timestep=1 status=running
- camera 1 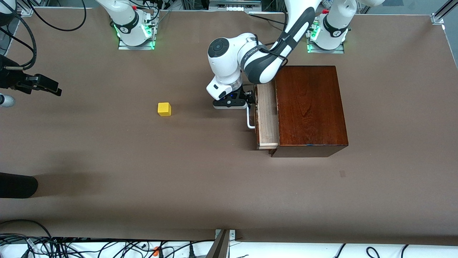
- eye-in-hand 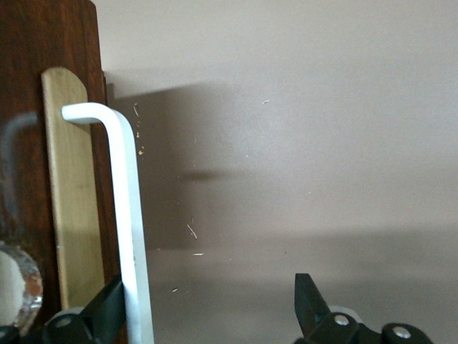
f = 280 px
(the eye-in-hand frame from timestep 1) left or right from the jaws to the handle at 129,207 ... left
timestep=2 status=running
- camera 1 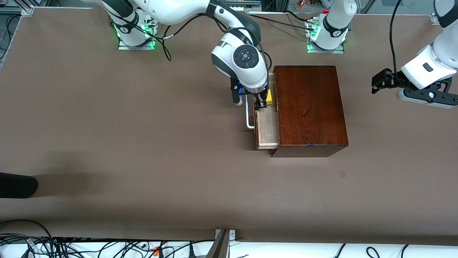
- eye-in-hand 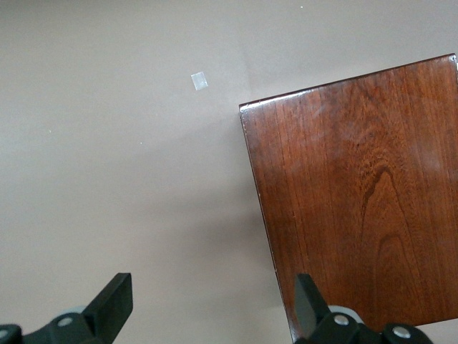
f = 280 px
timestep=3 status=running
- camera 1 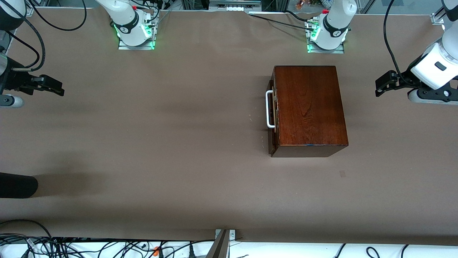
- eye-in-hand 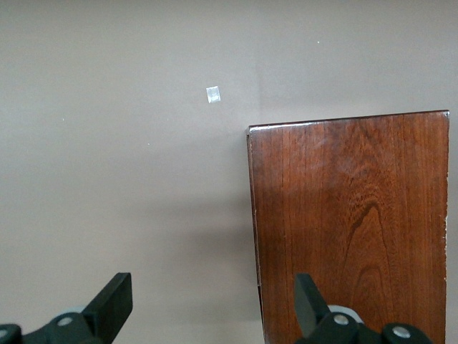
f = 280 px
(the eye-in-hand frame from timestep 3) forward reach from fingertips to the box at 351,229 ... 8.1 inches
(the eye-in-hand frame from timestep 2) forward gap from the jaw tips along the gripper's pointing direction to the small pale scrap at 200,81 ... 15.0 inches
